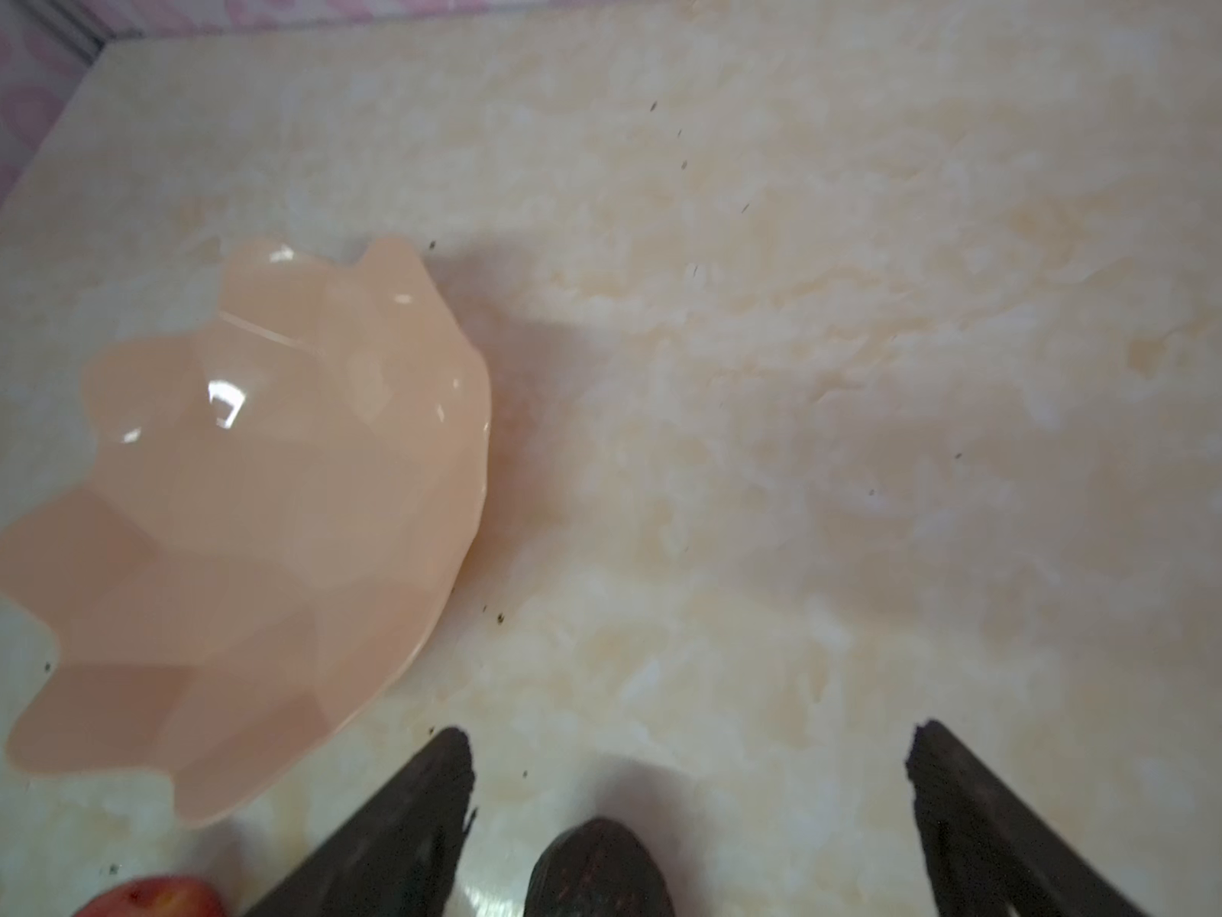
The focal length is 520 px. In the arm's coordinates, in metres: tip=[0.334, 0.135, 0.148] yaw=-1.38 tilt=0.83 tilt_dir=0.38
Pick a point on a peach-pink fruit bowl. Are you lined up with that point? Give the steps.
Peach-pink fruit bowl: at (279, 516)
Where the gripper would land if it went straight down: (747, 693)
Error right in the picture ≈ -0.258 m
Error up in the picture ≈ 0.086 m
Picture right, in the arm's axes = (cos(yaw), sin(yaw)) = (cos(-1.38), sin(-1.38)) = (0.190, -0.982)
Picture up, in the arm's axes = (-sin(yaw), cos(yaw)) = (0.982, 0.190)
Move = error right × picture right + error up × picture up = -0.258 × (0.190, -0.982) + 0.086 × (0.982, 0.190) = (0.035, 0.270) m
Goal = tip + move = (0.334, 0.135) + (0.035, 0.270) = (0.369, 0.405) m
Distance to move = √(0.035² + 0.270²) = 0.272 m
Lined up (within 0.02 m)? 0.272 ≥ 0.02, so no
